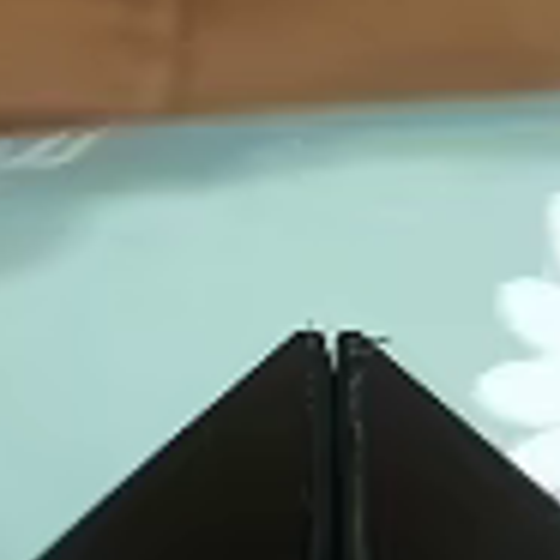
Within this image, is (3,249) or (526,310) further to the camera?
(526,310)

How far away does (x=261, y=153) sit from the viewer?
287 millimetres

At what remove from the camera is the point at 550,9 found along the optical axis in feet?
1.035

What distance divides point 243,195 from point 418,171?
0.134 feet

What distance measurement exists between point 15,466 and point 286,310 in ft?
0.201

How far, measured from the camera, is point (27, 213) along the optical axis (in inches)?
10.53

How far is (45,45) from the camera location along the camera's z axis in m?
0.264

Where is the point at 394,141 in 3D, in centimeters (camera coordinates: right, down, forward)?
(2.4, -2.9, 30.1)

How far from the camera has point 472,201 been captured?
0.312m

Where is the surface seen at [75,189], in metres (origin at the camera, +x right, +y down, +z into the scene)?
(-0.038, -0.017, 0.271)

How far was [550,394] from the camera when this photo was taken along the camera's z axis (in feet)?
1.075

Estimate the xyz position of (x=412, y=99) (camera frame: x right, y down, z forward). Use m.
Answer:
(0.028, -0.038, 0.302)

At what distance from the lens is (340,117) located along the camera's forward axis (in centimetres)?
29.5

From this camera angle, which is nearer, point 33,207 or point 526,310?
point 33,207

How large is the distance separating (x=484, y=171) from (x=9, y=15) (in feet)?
0.359

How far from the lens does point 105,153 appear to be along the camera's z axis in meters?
0.273

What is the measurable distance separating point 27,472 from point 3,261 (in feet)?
0.130

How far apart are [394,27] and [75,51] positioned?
0.069 meters

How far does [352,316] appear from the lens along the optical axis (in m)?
0.302

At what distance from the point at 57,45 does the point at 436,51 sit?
3.28 inches
